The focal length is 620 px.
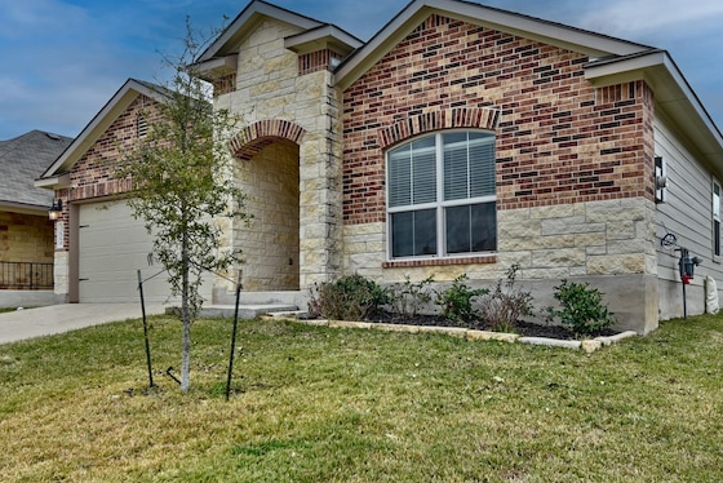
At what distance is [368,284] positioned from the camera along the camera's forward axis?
962 centimetres

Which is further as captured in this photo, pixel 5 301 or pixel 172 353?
pixel 5 301

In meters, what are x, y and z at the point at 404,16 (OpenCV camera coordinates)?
(0.68, -3.54, 9.73)

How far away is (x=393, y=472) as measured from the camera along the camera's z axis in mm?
3530

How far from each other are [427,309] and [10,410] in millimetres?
5767

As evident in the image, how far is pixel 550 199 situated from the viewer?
861cm

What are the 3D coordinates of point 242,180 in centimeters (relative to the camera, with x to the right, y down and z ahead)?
(-221, -114, 1165)

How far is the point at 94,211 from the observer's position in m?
14.6

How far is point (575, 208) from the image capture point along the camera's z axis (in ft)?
27.7

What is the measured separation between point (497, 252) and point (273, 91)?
4.93 meters

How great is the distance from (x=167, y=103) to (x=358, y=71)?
17.0ft

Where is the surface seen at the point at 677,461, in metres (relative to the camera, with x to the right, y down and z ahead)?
(1.88, 1.31, 3.69)

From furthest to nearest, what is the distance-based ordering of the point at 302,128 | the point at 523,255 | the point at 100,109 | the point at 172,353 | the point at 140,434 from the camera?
1. the point at 100,109
2. the point at 302,128
3. the point at 523,255
4. the point at 172,353
5. the point at 140,434

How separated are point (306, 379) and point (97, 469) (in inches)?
85.0

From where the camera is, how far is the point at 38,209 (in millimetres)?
16177

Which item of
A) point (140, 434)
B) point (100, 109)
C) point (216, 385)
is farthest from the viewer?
point (100, 109)

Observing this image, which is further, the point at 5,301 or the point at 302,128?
the point at 5,301

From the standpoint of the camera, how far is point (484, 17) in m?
9.04

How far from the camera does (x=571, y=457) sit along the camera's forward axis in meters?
3.71

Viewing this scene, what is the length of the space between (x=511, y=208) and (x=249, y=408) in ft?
17.5

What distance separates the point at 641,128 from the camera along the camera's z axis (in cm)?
808

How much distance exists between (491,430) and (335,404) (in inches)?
48.8

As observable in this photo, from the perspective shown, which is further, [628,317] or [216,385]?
[628,317]
